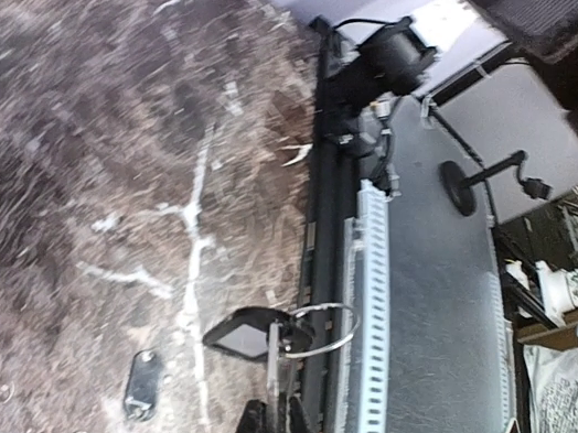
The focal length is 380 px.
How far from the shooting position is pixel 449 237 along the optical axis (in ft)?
1.878

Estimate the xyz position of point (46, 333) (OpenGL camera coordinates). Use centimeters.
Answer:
(-14.4, -7.1, -18.7)

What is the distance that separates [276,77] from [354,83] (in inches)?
4.03

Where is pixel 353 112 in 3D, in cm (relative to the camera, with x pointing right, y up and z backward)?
(8.8, 13.9, -49.3)

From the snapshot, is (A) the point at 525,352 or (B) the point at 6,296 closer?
(B) the point at 6,296

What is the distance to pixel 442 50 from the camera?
1.290 ft

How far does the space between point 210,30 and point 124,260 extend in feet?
0.973

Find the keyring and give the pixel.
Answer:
[321, 305]

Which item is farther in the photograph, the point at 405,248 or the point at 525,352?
the point at 525,352

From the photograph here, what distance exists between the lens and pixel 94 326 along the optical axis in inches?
8.22

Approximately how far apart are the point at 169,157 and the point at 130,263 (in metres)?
0.099

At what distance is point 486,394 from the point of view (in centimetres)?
48.3

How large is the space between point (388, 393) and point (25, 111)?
0.412 m

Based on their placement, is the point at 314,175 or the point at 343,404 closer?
the point at 343,404

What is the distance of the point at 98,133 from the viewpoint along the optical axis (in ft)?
0.856

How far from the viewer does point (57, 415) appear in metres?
0.171

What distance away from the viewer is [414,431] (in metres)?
0.351

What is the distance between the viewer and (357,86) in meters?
0.463
